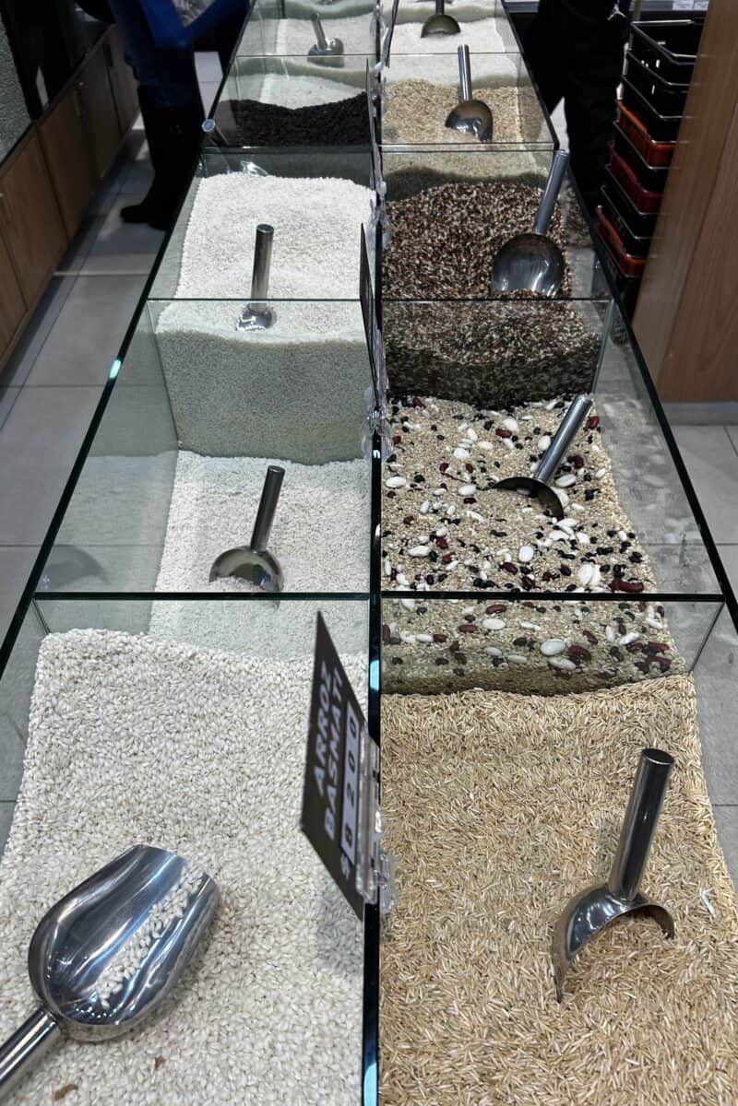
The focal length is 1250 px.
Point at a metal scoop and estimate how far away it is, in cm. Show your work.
Position in the image: (622, 873)
Opposite edges: (560, 1001), (671, 758)
Size in the image = sqrt((671 - 560)**2 + (1001 - 758)**2) = 267 px
Real size ~ 17.8 cm
Distance from the camera = focal length * real size / size in the image = 1250 * 17.8 / 267 = 83.3 cm
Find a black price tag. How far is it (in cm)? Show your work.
Position in the image: (333, 768)
Opposite edges: (320, 615), (360, 916)
Size in the image = sqrt((360 - 320)**2 + (916 - 615)**2) = 304 px
Real size ~ 18.0 cm
Distance from the camera = focal length * real size / size in the image = 1250 * 18.0 / 304 = 74.0 cm
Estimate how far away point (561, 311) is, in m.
1.198
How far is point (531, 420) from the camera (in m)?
1.194
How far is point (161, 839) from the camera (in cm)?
83.7
